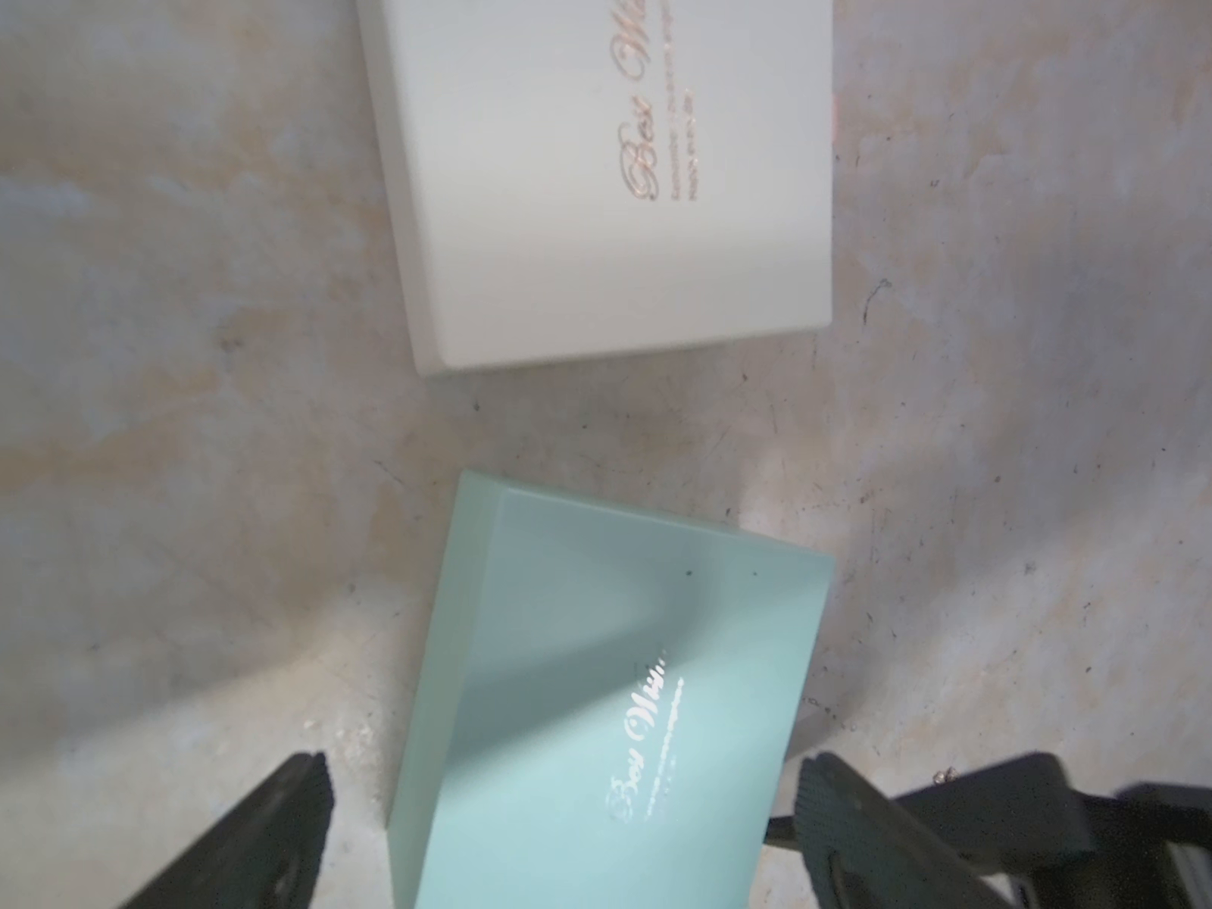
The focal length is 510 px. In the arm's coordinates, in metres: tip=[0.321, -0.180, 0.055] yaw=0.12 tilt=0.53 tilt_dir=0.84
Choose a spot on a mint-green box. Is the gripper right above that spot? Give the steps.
Mint-green box: at (624, 629)
Where the gripper would land: (534, 745)
Gap right in the picture ~ 0.020 m
Gap up in the picture ~ 0.020 m
Picture right, in the arm's axes = (cos(yaw), sin(yaw)) = (cos(0.12), sin(0.12)) = (0.993, 0.120)
Picture up, in the arm's axes = (-sin(yaw), cos(yaw)) = (-0.120, 0.993)
Move = gap right * picture right + gap up * picture up = 0.020 * (0.993, 0.120) + 0.020 * (-0.120, 0.993) = (0.017, 0.022) m
New position = tip + move = (0.321, -0.180) + (0.017, 0.022) = (0.338, -0.158) m
Length of the move = sqrt(0.017**2 + 0.022**2) = 0.028 m
Lined up (within 0.02 m)? 0.028 >= 0.02, so no
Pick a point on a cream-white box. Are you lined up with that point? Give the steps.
Cream-white box: at (609, 178)
Where the gripper would land: (534, 745)
Gap right in the picture ~ 0.014 m
Gap up in the picture ~ 0.102 m
Picture right, in the arm's axes = (cos(yaw), sin(yaw)) = (cos(0.12), sin(0.12)) = (0.993, 0.120)
Picture up, in the arm's axes = (-sin(yaw), cos(yaw)) = (-0.120, 0.993)
Move = gap right * picture right + gap up * picture up = 0.014 * (0.993, 0.120) + 0.102 * (-0.120, 0.993) = (0.002, 0.103) m
New position = tip + move = (0.321, -0.180) + (0.002, 0.103) = (0.323, -0.077) m
Length of the move = sqrt(0.002**2 + 0.103**2) = 0.103 m
Lined up (within 0.02 m)? 0.103 >= 0.02, so no
